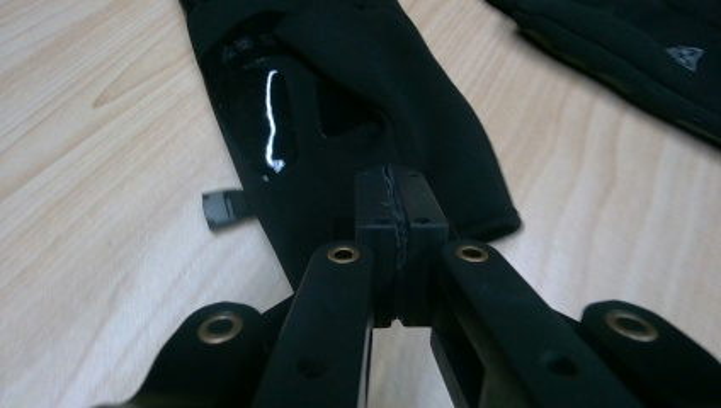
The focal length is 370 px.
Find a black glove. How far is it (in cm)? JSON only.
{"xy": [339, 102], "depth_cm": 14.0}
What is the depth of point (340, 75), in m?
0.14
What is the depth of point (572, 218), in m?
0.14
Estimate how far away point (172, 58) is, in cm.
15.8
